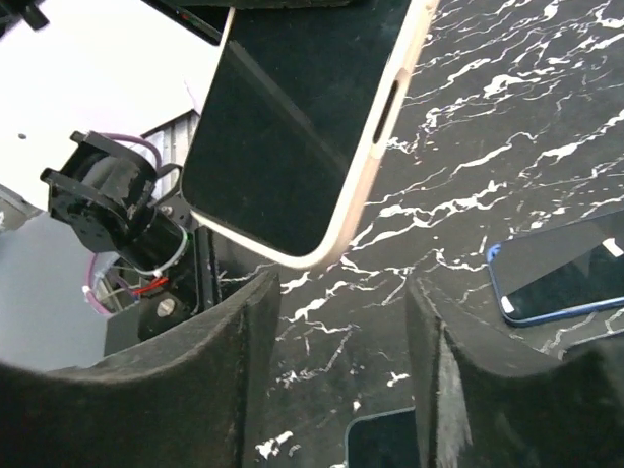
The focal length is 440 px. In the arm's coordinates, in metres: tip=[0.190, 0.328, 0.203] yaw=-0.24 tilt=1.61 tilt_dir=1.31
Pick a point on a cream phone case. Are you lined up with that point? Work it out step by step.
Cream phone case: at (325, 256)
Spot straight below the gripper: (340, 280)
Offset right in the image ≈ 0.004 m
Offset up in the image ≈ -0.007 m, ignoring height (the point only appears above the landing spot because of the viewpoint)
Image right, in the arm's axes = (cos(yaw), sin(yaw)) = (cos(-0.24), sin(-0.24)) = (0.971, -0.238)
Image up, in the arm's axes = (-sin(yaw), cos(yaw)) = (0.238, 0.971)
Move = offset right × image right + offset up × image up = 0.004 × (0.971, -0.238) + (-0.007) × (0.238, 0.971) = (0.002, -0.008) m
New position = tip + move = (0.190, 0.328) + (0.002, -0.008) = (0.192, 0.320) m
Length of the move = √(0.002² + (-0.008)²) = 0.008 m
Lined up (within 0.02 m)? 0.008 < 0.02, so yes
